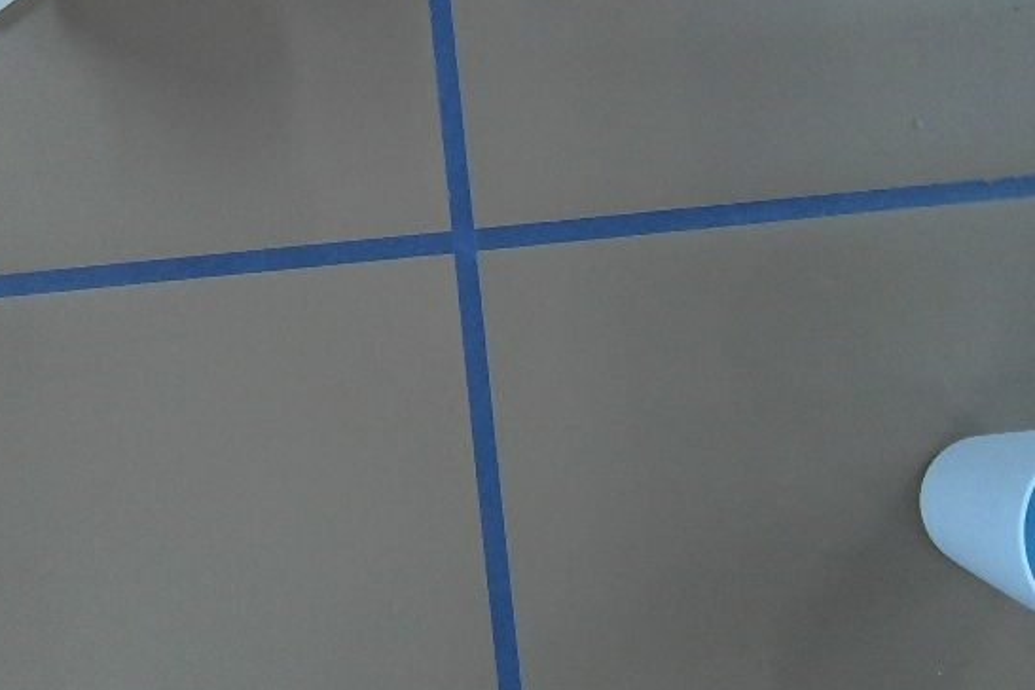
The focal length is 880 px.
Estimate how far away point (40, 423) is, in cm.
38.7
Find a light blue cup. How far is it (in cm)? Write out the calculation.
Position in the image: (979, 486)
Opposite edges: (978, 436), (978, 577)
Span in pixels = 577 − 436 = 141 px
Physical span ≈ 5.6 cm
Depth = focal length × physical span / span in pixels = 880 × 5.6 / 141 = 35.0 cm
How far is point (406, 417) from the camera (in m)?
0.387
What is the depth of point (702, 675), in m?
0.382
